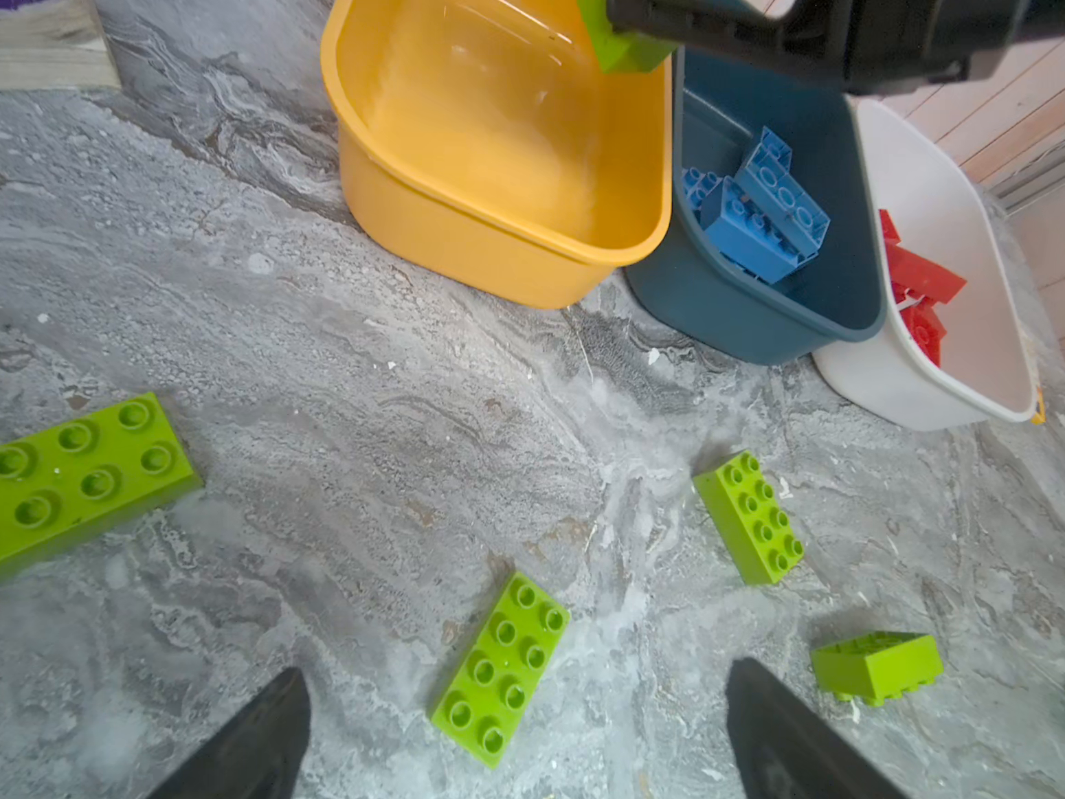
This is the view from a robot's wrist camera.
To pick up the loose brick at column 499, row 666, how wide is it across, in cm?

3.2 centimetres

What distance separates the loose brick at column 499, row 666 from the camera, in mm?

189 millimetres

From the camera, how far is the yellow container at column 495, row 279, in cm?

22.7 centimetres

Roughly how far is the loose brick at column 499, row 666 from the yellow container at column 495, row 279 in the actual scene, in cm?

16.3 centimetres

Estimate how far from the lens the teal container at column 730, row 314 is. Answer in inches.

10.3 inches

